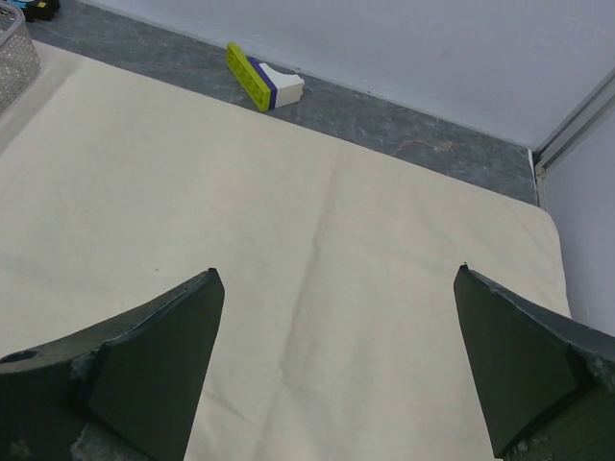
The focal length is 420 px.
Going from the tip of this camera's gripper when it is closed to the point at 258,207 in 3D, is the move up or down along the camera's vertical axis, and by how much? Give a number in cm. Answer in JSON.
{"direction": "up", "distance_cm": 4.2}

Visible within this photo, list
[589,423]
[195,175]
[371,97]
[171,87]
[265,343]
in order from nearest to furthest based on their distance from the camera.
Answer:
[589,423], [265,343], [195,175], [171,87], [371,97]

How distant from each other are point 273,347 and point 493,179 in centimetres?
37.5

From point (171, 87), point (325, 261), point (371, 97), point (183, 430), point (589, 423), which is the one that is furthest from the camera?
point (371, 97)

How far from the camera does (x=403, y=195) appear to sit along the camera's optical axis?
0.50 m

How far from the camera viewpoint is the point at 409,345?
40.3 cm

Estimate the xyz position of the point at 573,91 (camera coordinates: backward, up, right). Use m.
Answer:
(-0.530, 0.188, 0.359)

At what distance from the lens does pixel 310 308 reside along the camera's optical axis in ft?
1.33

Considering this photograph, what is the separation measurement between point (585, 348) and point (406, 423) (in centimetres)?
33.1

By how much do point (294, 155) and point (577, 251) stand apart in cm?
37.7

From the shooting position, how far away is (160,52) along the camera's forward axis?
555 millimetres

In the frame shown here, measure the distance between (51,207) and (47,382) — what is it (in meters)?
0.41

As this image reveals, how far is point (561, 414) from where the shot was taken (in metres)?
0.07

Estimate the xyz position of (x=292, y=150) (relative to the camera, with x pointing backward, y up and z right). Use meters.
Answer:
(-0.506, 0.097, -0.017)

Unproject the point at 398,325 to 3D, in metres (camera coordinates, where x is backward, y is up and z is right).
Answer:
(-0.412, -0.095, 0.092)

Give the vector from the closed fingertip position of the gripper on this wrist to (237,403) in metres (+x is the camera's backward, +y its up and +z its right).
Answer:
(-0.202, -0.128, -0.068)

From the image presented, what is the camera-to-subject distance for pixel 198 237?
42.5cm

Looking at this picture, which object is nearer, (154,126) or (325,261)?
(325,261)

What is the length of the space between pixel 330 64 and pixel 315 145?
5.96 inches

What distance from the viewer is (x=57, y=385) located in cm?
6.7

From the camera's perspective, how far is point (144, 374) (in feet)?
0.31

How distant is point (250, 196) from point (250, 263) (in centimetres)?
8.2

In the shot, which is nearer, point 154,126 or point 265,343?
point 265,343

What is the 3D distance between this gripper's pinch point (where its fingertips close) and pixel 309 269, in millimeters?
280

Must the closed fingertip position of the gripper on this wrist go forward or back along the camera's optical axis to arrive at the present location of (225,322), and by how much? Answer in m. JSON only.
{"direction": "forward", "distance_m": 0.236}

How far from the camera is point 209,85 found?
1.764ft

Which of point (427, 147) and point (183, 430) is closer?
point (183, 430)
